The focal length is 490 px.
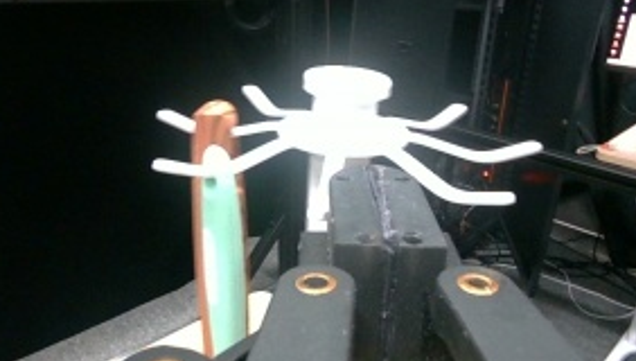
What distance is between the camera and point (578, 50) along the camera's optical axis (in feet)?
4.528

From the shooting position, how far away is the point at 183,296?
1635 millimetres

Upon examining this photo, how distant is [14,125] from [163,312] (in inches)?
28.30

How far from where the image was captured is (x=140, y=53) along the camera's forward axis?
129.0 cm

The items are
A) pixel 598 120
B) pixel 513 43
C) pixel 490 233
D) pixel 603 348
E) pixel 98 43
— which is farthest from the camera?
pixel 490 233

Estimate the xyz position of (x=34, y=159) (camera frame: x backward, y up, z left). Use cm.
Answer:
(-119.7, 5.2, 68.8)

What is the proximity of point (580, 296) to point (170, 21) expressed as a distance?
5.513ft

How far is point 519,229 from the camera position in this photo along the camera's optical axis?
1.814m

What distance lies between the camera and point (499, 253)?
2.045 m

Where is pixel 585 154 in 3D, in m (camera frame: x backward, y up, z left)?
(-1.091, 0.059, -0.603)

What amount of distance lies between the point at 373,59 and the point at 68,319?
1.232 metres

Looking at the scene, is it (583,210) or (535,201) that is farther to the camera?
(583,210)

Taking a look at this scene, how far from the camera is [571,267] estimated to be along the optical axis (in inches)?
77.83

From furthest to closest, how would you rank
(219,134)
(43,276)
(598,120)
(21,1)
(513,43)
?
(513,43) → (598,120) → (43,276) → (21,1) → (219,134)

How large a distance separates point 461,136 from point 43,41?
3.297ft

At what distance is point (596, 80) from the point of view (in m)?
1.728

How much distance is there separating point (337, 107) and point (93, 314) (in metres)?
1.528

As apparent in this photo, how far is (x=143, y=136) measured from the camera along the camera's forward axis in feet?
4.516

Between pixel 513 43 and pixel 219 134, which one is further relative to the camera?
pixel 513 43

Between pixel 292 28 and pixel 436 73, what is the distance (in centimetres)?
44.9

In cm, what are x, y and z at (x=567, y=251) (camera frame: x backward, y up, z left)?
(-208.5, -30.5, -107.2)

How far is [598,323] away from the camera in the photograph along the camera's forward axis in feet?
5.397

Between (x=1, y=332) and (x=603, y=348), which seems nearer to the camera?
(x=1, y=332)
